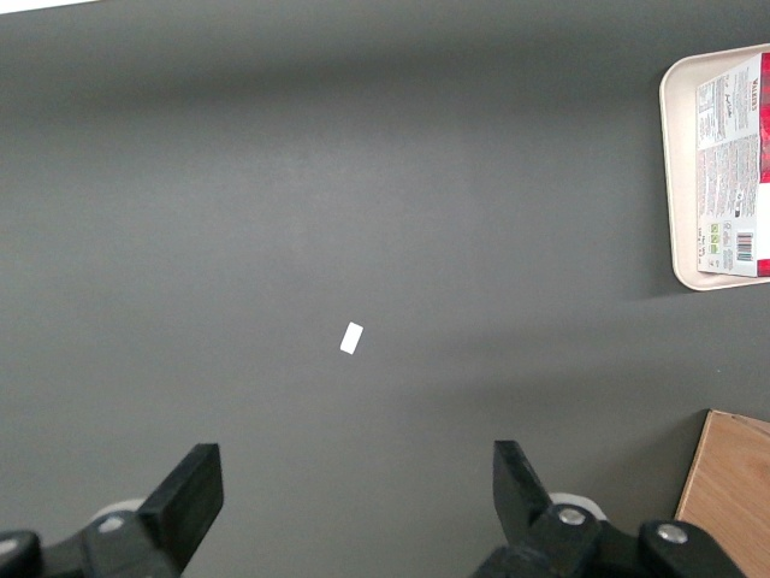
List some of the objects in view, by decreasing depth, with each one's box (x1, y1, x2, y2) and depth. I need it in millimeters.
1. small white rectangle: [340, 323, 363, 355]; 579 mm
2. beige plastic tray: [659, 45, 770, 291]; 520 mm
3. white red box: [697, 53, 770, 277]; 465 mm

